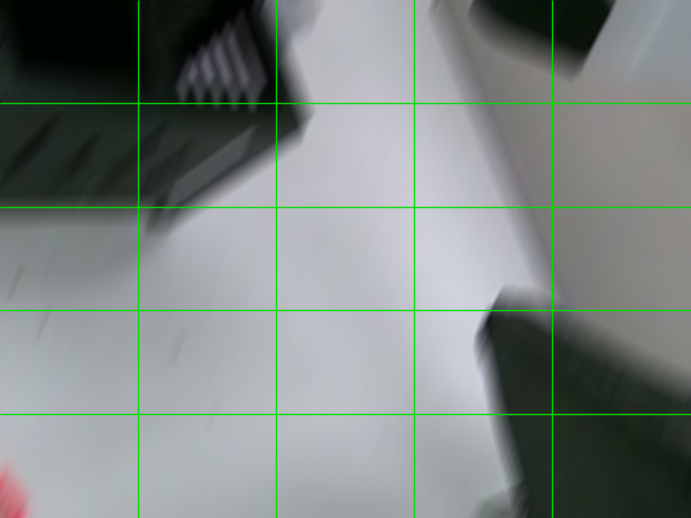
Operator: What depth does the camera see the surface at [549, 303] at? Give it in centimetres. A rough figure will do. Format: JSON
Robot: {"value_cm": 88}
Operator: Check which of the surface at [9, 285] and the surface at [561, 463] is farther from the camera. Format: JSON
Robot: {"value": "surface at [9, 285]"}
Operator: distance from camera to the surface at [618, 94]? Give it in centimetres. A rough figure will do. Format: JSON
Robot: {"value_cm": 91}
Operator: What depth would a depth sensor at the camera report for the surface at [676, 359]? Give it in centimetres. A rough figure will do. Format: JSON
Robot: {"value_cm": 89}
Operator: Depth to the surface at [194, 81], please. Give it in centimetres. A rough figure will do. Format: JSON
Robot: {"value_cm": 52}
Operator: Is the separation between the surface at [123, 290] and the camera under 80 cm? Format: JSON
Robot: {"value": true}
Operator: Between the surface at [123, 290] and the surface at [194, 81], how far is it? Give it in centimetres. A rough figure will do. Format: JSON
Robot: {"value_cm": 13}
